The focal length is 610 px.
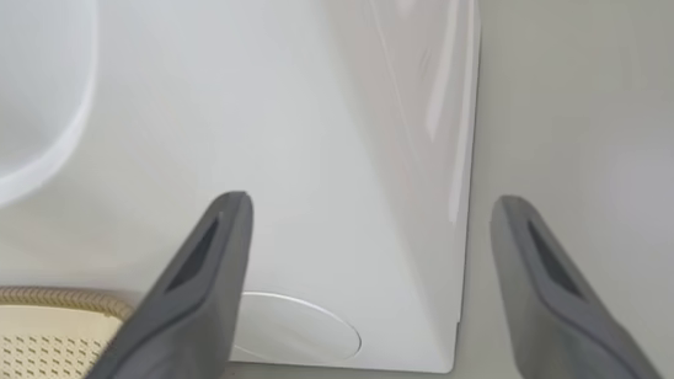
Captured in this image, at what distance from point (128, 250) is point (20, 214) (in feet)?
0.218

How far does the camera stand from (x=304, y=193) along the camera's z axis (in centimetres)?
28.4

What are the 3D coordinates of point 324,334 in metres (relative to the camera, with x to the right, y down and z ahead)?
(-0.007, 0.090, 0.391)

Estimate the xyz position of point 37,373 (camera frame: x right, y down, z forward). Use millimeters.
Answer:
(-235, 144, 496)

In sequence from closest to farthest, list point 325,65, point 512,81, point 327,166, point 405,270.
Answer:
point 325,65 → point 327,166 → point 405,270 → point 512,81

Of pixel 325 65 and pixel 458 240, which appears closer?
pixel 325 65

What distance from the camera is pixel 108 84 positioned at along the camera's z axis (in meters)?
0.254

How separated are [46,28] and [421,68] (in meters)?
0.194

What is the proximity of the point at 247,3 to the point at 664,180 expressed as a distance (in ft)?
1.340

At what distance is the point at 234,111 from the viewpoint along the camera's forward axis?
0.825ft

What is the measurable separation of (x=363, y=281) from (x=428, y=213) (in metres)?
0.055

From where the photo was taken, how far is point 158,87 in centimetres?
25.0

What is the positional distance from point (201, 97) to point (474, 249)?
30.4 cm

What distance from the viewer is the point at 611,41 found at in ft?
1.981

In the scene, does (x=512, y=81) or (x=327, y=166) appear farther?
(x=512, y=81)

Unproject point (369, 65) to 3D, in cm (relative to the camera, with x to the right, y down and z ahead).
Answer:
(1.4, -5.2, 24.7)

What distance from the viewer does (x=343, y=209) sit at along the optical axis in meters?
0.289

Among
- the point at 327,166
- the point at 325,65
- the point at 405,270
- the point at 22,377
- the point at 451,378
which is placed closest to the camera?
the point at 325,65

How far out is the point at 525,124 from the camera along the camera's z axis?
0.563 metres

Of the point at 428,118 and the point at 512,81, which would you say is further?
the point at 512,81

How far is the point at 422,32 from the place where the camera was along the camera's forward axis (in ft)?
1.138

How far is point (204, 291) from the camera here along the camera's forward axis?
80mm

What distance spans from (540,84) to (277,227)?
389 mm
